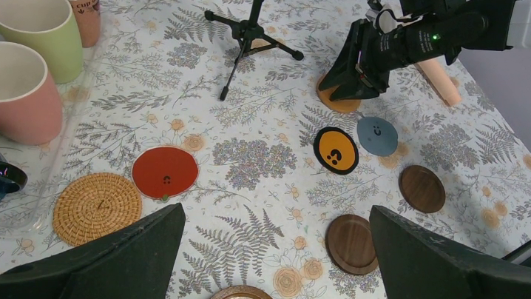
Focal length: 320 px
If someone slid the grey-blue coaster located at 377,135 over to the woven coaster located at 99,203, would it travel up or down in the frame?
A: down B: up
A
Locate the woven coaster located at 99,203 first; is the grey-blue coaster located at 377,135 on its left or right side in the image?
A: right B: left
A
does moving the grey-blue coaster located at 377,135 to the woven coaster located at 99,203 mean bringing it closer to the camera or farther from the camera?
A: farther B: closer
B
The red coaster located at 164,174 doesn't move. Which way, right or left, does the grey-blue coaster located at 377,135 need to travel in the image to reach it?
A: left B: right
A
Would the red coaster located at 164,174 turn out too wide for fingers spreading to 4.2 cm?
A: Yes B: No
A
